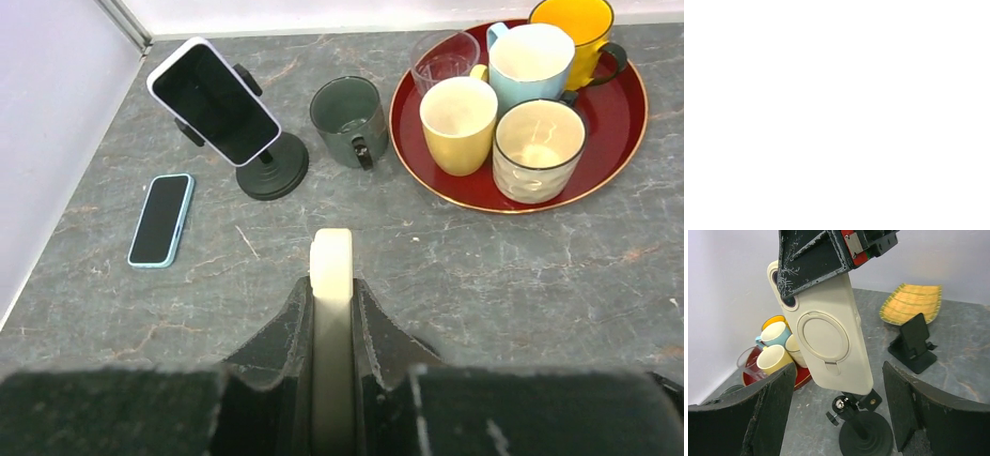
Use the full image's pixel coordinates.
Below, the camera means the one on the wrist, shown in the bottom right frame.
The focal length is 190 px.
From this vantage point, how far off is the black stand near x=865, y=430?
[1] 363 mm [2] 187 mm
[1]
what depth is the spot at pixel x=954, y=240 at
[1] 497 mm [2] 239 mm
[1]
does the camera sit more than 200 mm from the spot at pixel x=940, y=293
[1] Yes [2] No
[1]
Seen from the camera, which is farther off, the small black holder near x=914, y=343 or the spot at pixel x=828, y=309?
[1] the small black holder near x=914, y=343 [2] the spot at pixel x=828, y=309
[1]
